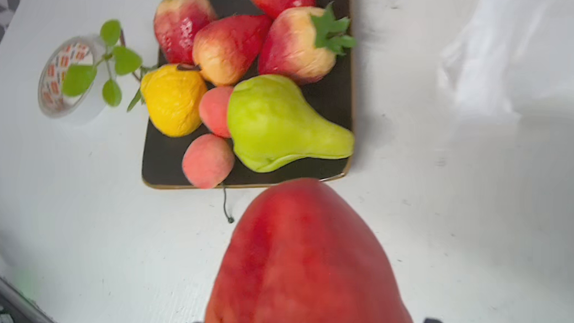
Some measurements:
[request] Work out how far the lemon at column 173, row 88 is from the green pear at column 280, row 132.
[reply] About 4.7 inches
[request] Which is closer to the camera if you compare the lemon at column 173, row 88 and the green pear at column 280, row 132?
[reply] The green pear
[request] Would the lemon at column 173, row 88 go between two walls 1 inch apart? (yes/no)
[reply] No
